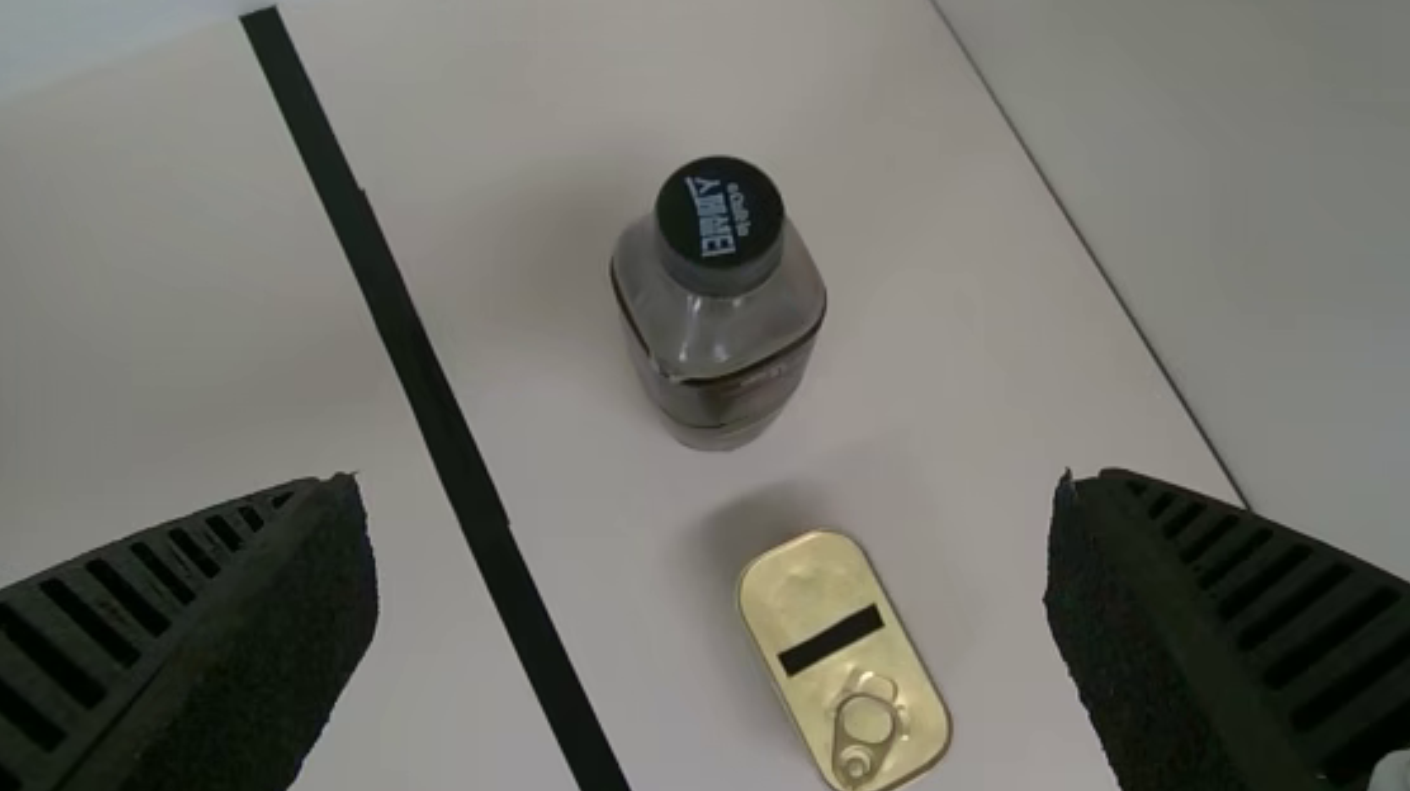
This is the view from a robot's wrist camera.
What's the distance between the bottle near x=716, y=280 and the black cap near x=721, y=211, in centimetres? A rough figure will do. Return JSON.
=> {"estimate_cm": 2}
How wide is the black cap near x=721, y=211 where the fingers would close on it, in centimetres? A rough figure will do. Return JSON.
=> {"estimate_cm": 4}
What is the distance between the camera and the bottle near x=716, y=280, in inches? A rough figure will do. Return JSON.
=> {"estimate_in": 12}
